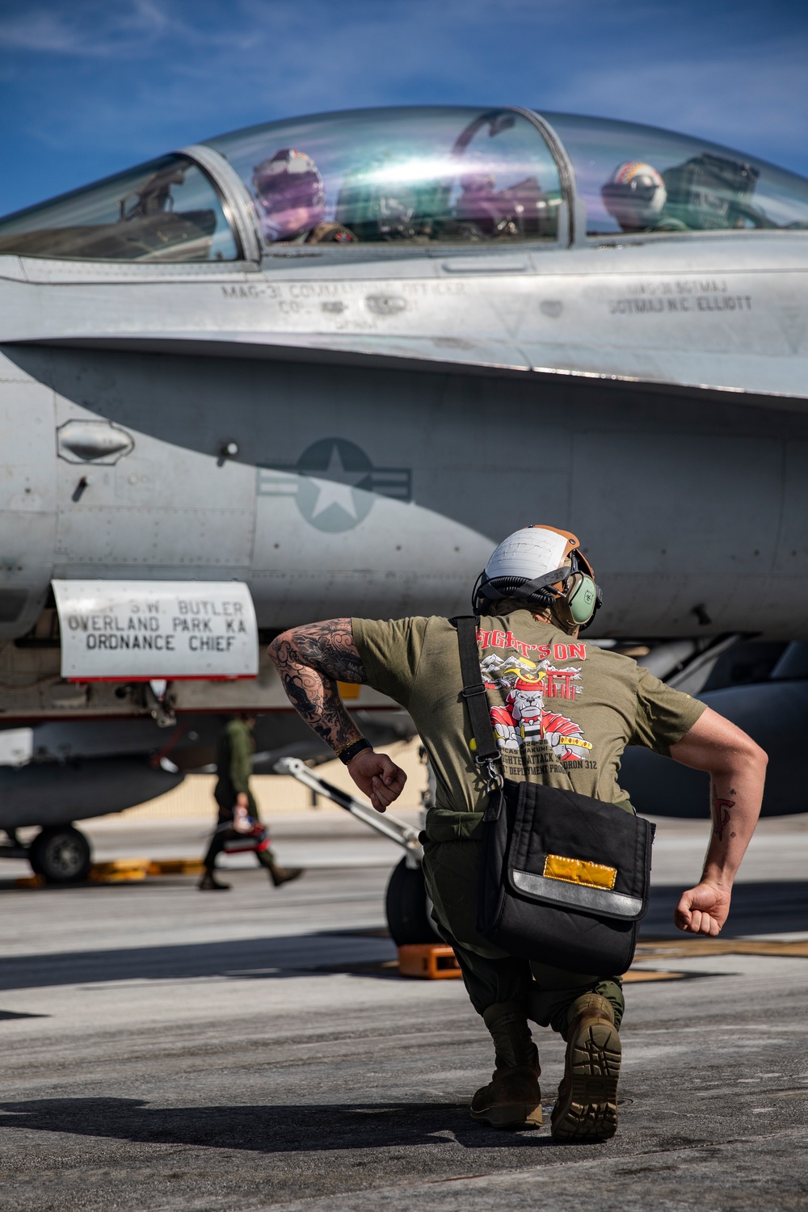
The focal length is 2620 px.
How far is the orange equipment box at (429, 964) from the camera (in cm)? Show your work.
Edges: (398, 962), (457, 960)
Real span: about 35.1 cm
Apparent span = sqrt((457 - 398)^2 + (962 - 960)^2) = 59 px
Depth = focal length * real span / apparent span = 2620 * 35.1 / 59 = 1558.7 cm
